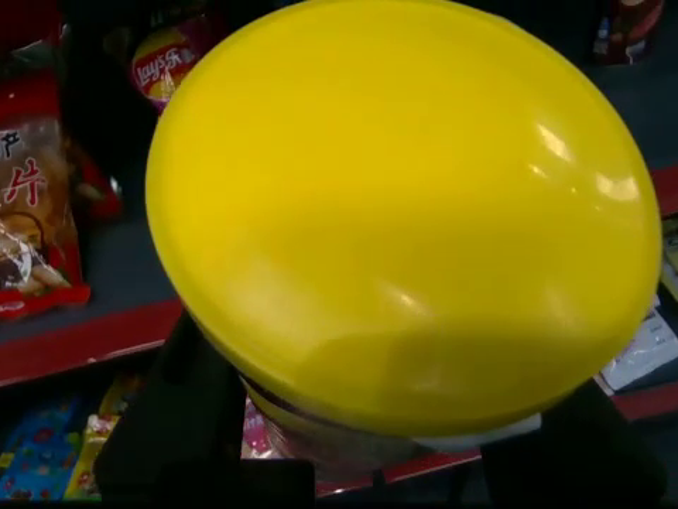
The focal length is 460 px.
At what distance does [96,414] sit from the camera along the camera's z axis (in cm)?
76.2

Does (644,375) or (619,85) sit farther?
(644,375)

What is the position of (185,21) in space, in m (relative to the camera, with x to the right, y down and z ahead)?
(-0.160, -0.244, 0.478)

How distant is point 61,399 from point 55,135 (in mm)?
549

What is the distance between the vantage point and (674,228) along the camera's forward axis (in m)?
0.81

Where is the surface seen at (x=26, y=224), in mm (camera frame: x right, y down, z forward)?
(-280, -27, 399)

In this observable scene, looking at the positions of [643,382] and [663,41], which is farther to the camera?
[643,382]

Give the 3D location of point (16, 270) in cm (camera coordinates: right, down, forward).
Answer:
(-28.1, 1.4, 38.6)

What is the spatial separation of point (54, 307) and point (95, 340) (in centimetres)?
5.7

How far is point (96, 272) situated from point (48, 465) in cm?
48.7

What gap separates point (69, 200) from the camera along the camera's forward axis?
452mm

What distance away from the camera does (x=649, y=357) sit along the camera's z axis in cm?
68.3

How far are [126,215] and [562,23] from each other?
579 millimetres

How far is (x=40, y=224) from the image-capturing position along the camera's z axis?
15.88 inches

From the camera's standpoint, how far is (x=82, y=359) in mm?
380

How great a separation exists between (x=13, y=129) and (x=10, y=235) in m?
0.12

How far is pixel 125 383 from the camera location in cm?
79.7

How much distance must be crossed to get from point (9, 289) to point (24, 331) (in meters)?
0.04

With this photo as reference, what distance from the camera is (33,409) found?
0.78 metres

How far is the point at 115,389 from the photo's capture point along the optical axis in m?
0.79
